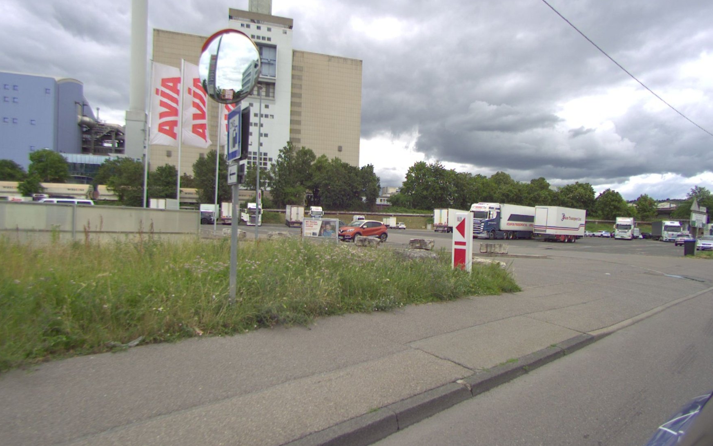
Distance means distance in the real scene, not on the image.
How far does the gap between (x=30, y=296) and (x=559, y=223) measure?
49.8m

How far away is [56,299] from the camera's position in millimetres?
4285

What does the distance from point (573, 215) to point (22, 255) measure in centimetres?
5221

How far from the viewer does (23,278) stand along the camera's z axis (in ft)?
14.1

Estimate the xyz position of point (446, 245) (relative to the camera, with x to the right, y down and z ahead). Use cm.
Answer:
(218, 51, 983)

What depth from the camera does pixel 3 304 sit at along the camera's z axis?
378 cm

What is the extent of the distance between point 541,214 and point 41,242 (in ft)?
161

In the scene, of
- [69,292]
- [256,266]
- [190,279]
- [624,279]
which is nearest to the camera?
[69,292]

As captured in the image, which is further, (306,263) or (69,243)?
(69,243)

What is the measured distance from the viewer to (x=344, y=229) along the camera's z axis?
28677 mm

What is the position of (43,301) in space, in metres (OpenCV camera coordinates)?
(-3.37, 0.81, 4.28)

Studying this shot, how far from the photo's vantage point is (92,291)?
4264mm

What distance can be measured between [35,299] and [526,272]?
12018mm

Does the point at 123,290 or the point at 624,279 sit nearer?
the point at 123,290

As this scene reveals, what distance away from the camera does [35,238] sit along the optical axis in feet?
19.9

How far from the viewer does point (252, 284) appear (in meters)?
5.37

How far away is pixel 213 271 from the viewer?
577 centimetres

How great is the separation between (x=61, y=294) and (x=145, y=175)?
22565 millimetres

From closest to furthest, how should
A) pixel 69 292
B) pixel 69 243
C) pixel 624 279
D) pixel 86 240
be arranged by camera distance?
pixel 69 292, pixel 86 240, pixel 69 243, pixel 624 279

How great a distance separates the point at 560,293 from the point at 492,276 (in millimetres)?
1585

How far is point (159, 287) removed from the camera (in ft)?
15.9

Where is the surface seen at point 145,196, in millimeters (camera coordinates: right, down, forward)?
(-12887, -1540, 24423)

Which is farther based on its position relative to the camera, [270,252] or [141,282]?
[270,252]
